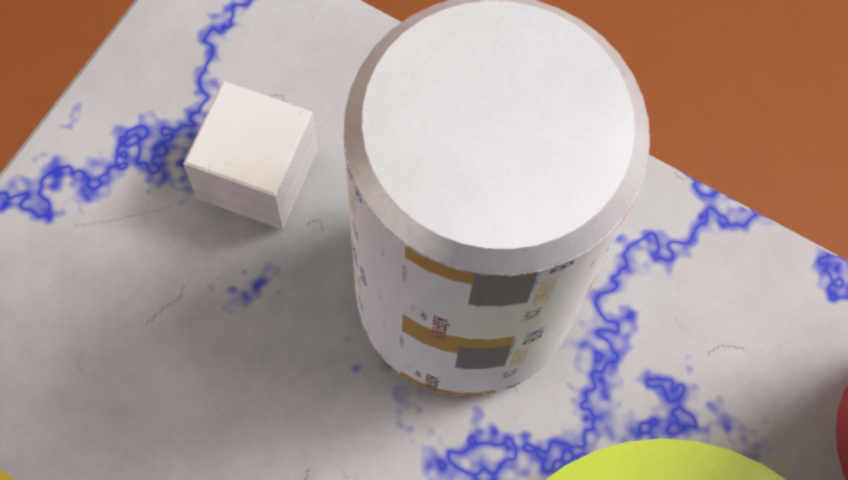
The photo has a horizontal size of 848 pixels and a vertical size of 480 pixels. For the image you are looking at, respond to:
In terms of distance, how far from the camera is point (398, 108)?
0.264m

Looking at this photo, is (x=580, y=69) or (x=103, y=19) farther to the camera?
(x=103, y=19)

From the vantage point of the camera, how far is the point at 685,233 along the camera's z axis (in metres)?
0.387

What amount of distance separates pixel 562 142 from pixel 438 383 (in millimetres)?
112

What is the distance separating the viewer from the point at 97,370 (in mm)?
368

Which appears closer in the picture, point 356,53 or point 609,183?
point 609,183

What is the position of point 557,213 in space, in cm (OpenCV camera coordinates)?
(2.8, -0.5, 25.7)

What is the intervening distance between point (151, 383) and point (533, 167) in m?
0.159

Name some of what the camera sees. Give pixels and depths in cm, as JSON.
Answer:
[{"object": "can", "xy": [486, 186], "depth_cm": 25.9}]

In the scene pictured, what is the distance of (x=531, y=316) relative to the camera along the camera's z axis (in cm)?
29.2

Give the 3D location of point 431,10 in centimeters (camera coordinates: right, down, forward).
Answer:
(0.2, -5.1, 27.5)

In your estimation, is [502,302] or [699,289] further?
[699,289]

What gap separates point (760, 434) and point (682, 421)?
2.3cm

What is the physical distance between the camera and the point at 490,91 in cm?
26.6

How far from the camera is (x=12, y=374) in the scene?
1.202ft

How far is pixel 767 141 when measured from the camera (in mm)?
1227

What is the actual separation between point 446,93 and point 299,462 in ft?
0.460

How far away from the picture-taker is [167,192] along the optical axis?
387mm
